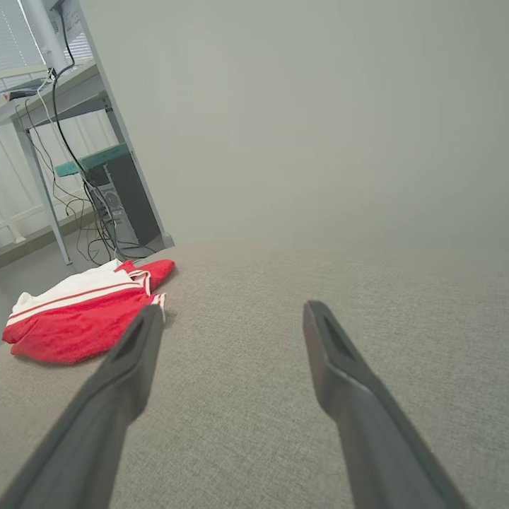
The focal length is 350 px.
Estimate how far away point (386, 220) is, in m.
0.643
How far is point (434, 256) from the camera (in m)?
0.345
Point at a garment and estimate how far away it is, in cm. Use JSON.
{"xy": [68, 322], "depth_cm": 35.2}
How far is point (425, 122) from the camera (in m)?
0.529
